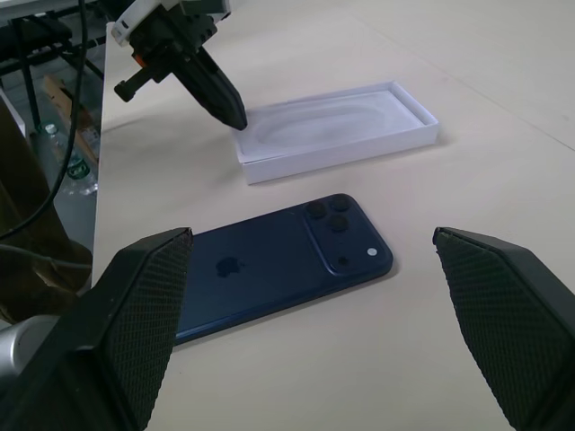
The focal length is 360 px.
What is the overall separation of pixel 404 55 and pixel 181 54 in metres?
0.289

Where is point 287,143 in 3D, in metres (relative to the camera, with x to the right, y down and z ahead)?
(0.004, -0.064, 0.318)

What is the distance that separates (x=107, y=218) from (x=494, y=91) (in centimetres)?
37.9

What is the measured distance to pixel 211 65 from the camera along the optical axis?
0.921 ft

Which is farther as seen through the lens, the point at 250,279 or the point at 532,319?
the point at 250,279

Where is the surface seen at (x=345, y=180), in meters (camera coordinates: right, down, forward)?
(0.050, -0.027, 0.281)

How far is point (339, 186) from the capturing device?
277 mm

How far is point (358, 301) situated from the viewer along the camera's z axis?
8.09 inches

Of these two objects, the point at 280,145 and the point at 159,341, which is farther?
the point at 280,145

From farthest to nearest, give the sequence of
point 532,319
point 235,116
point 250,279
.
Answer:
point 235,116
point 250,279
point 532,319

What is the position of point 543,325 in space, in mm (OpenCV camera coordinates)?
(45, 19, 61)

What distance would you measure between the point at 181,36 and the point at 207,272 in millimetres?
172

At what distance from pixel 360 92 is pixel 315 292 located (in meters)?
0.241

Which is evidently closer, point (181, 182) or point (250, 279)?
point (250, 279)

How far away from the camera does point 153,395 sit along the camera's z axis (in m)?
0.074

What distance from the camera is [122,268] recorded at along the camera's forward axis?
0.229 ft

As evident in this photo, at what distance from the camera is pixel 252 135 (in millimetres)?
330

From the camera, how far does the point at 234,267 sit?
222mm

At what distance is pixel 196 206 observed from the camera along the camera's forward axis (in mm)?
287

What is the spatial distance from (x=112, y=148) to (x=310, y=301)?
0.911 feet

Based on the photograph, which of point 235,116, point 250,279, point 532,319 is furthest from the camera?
point 235,116

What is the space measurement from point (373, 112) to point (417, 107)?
4.1 cm

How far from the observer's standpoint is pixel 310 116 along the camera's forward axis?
1.139 ft
